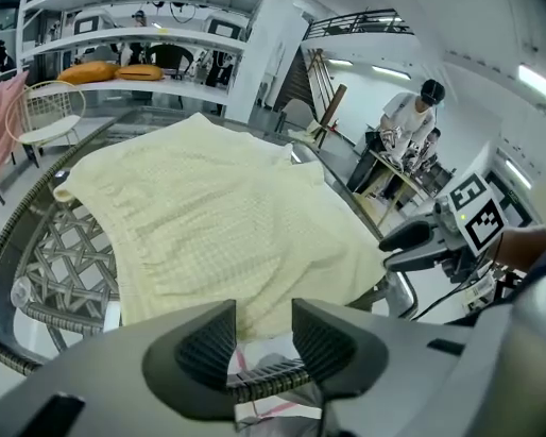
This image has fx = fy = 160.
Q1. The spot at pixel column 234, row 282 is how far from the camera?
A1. Roughly 122 mm from the viewpoint.

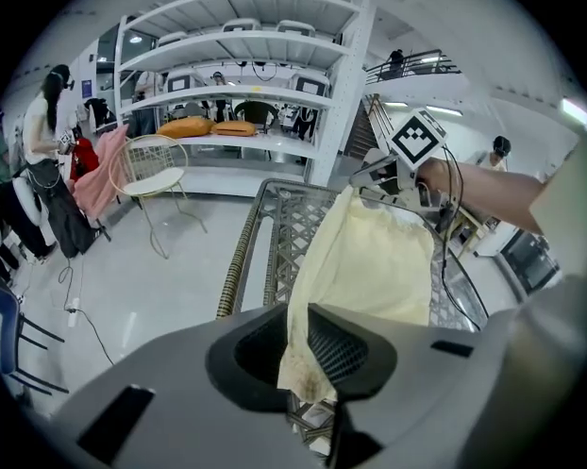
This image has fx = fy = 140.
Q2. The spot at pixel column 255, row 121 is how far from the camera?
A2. Roughly 1389 mm from the viewpoint.

